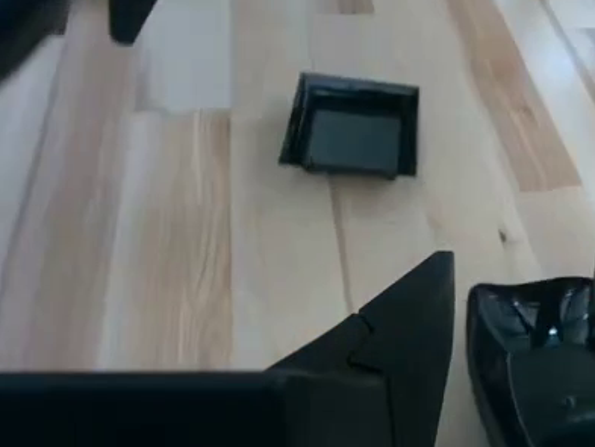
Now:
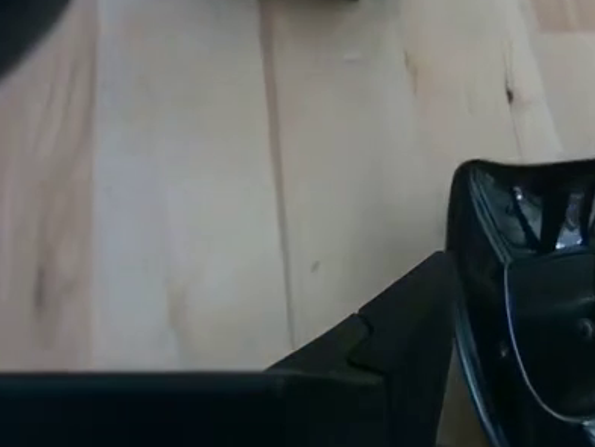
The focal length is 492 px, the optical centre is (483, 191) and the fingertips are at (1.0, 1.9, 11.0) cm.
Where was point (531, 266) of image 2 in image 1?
[528, 357]
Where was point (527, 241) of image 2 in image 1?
[527, 334]
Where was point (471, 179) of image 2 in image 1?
[480, 297]
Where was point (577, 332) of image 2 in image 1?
[564, 405]
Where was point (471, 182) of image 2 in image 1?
[480, 299]
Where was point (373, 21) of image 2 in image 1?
[405, 195]
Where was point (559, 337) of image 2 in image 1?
[552, 409]
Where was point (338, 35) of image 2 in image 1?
[382, 206]
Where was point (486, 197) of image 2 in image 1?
[492, 308]
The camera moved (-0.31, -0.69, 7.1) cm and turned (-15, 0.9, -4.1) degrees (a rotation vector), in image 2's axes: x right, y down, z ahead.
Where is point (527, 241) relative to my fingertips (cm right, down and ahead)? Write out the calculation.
In image 1: (527, 334)
Lens distortion: small
Corrected for the turn = (527, 334) rotated by (15, -0.9, 4.1) degrees = (512, 204)
Shift in y = 204 − 241 = -37 px
Pixels from centre = 204 − 191 = 13 px
Depth = (focal length × move down − pixels from centre × move ahead) ÷ shift = (492 × (-0.69) − 13 × 7.1) ÷ (-37) = (-339.48 − 92.3) ÷ (-37) = -431.78 ÷ (-37) = 11.7 cm
Right of the camera = (x − centre x) × depth ÷ focal length = (527 − 483) × 11.7 ÷ 492 = 1.0 cm
Down from the camera = (y − centre y) × depth ÷ focal length = (241 − 191) × 11.7 ÷ 492 = 1.2 cm
Offset = (right, down, depth) − fingertips = (1.0, 1.2, 11.7) − (1.0, 1.9, 11.0) = (0.0, -0.7, 0.7) cm
If I closed now, would that point be between the fingertips? maybe
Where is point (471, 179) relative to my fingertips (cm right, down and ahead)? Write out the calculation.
In image 1: (480, 297)
Lens distortion: small
Corrected for the turn = (480, 297) rotated by (15, -0.9, 4.1) degrees = (470, 166)
Shift in y = 166 − 179 = -13 px
Pixels from centre = 166 − 191 = -25 px
Depth = (focal length × move down − pixels from centre × move ahead) ÷ shift = (492 × (-0.69) − (-25) × 7.1) ÷ (-13) = (-339.48 − (-177.5)) ÷ (-13) = -161.98 ÷ (-13) = 12.5 cm
Right of the camera = (x − centre x) × depth ÷ focal length = (471 − 483) × 12.5 ÷ 492 = -0.3 cm
Down from the camera = (y − centre y) × depth ÷ focal length = (179 − 191) × 12.5 ÷ 492 = -0.3 cm
Offset = (right, down, depth) − fingertips = (-0.3, -0.3, 12.5) − (1.0, 1.9, 11.0) = (-1.3, -2.2, 1.5) cm
If I closed now, would that point be between the fingertips? no
